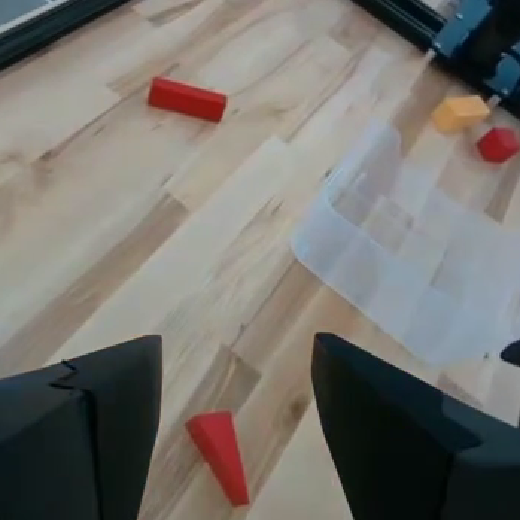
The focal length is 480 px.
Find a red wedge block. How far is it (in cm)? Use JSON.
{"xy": [212, 432], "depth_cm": 31.8}
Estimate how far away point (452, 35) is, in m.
0.665
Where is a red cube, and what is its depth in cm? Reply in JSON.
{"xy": [496, 143], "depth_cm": 57.9}
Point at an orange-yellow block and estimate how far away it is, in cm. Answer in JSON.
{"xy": [461, 112], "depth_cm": 58.1}
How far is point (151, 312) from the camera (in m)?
0.378
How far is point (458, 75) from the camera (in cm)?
66.2
